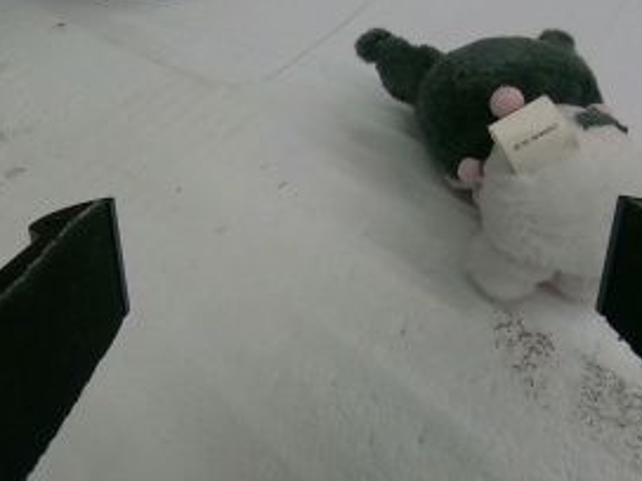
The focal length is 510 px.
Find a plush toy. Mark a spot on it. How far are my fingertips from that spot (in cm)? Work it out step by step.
Where the fingertips would meet: at (346, 237), depth ≈ 11.2 cm
Plush toy: at (548, 208), depth ≈ 13.7 cm
Ahead = object depth - fingertip depth = 13.7 - 11.2 = 2.5 cm
Right of the fingertips ≈ 5.6 cm
Down from the fingertips ≈ -0.6 cm
Distance = √(ahead² + right² + down²) = √(2.5² + 5.6² + (-0.6)²) = 6.2 cm
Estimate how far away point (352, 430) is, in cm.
14.4
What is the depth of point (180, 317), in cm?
17.4
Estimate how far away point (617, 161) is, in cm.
13.7
